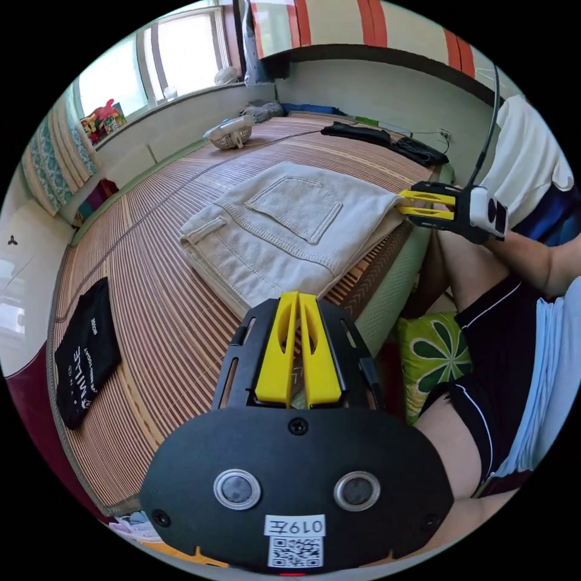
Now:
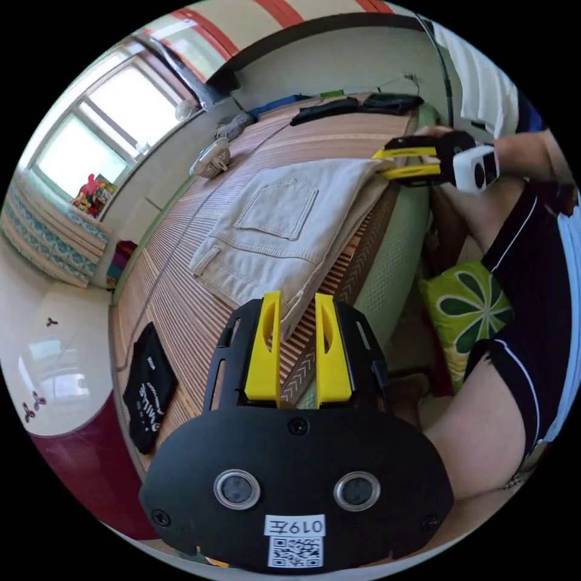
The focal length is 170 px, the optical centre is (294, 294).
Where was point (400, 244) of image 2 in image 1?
[399, 281]
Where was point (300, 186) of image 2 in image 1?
[325, 192]
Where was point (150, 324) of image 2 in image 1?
[104, 280]
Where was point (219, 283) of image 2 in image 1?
[217, 261]
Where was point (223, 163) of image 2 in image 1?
[240, 140]
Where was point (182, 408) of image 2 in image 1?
[120, 392]
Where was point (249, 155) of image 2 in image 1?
[269, 143]
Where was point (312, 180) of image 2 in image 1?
[338, 192]
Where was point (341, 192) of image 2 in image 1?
[368, 216]
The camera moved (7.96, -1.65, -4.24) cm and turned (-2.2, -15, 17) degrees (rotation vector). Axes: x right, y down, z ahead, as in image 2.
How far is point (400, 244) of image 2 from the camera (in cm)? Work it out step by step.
Same point in image 1: (399, 281)
Lens distortion: too large to triangulate
Depth ≈ 32.8 cm
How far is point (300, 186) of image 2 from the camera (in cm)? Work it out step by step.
Same point in image 1: (325, 192)
Lens distortion: too large to triangulate
Depth ≈ 38.2 cm
